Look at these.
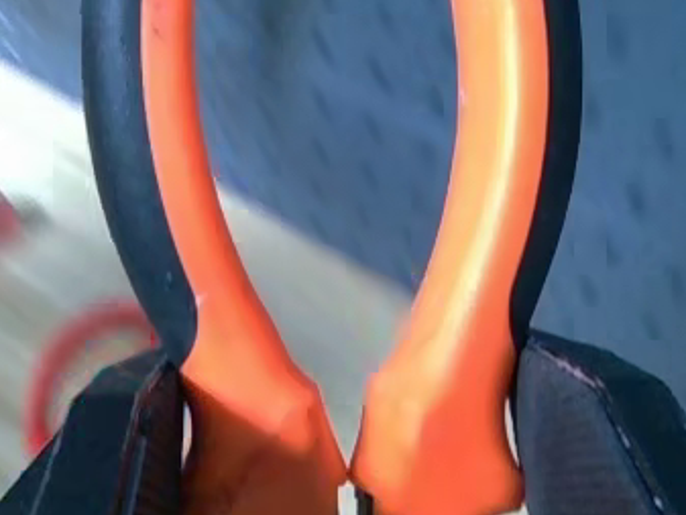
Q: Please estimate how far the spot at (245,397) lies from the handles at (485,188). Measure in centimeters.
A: 3.6 centimetres
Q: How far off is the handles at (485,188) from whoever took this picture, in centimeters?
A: 9.3 centimetres
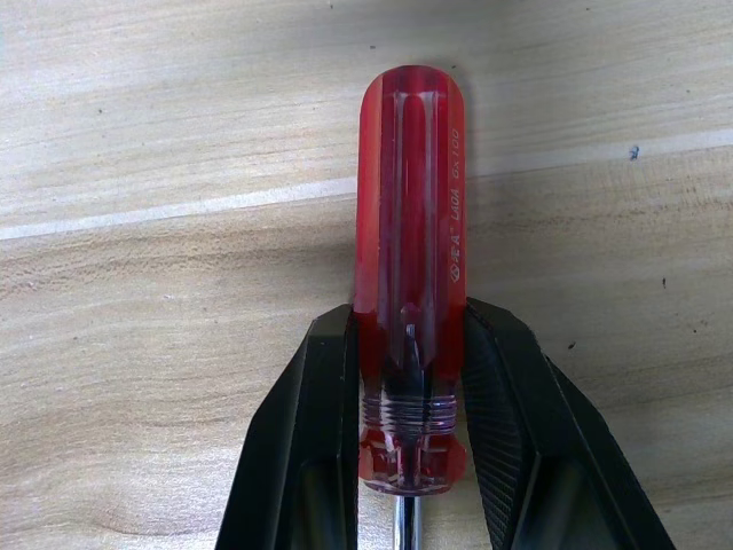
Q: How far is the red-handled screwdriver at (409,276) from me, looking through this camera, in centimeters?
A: 8.9 centimetres
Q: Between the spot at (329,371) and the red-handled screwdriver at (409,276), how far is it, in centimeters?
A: 2.7 centimetres
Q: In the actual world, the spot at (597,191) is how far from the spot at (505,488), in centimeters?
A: 7.5 centimetres
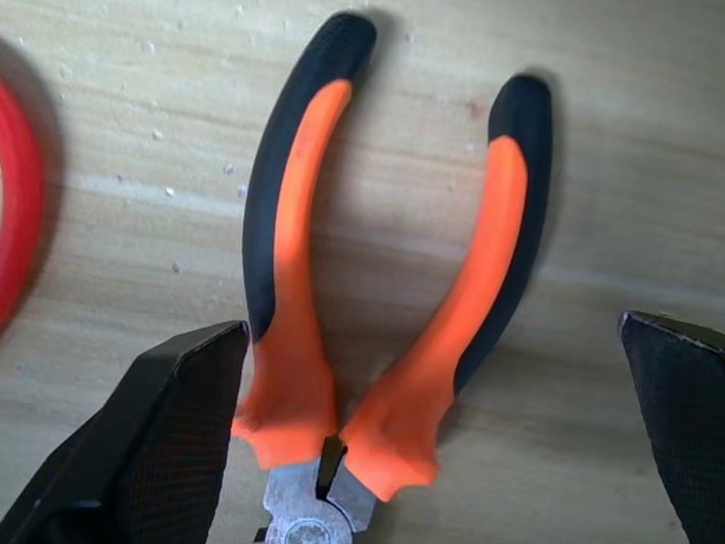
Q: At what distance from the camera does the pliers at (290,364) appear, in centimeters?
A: 10.7 centimetres
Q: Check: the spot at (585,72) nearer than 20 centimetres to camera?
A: Yep
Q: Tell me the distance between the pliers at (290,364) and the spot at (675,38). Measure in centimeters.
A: 11.0 centimetres
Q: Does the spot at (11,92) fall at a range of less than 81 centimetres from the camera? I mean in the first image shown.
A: Yep
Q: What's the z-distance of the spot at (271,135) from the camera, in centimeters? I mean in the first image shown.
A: 36.7 centimetres
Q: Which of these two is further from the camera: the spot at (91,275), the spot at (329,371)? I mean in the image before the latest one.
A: The spot at (91,275)
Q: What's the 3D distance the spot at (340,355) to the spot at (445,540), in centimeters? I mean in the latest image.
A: 4.8 centimetres
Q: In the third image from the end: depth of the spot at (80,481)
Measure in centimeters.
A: 6.6 centimetres
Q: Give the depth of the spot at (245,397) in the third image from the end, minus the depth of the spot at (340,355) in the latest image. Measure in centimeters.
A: -2.9 centimetres
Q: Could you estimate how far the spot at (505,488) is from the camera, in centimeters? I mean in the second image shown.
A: 6.7 centimetres
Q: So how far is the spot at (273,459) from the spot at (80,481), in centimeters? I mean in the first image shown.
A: 2.8 centimetres
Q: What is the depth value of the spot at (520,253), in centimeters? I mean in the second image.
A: 10.6 centimetres
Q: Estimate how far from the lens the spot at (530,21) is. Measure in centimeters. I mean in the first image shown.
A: 9.4 centimetres
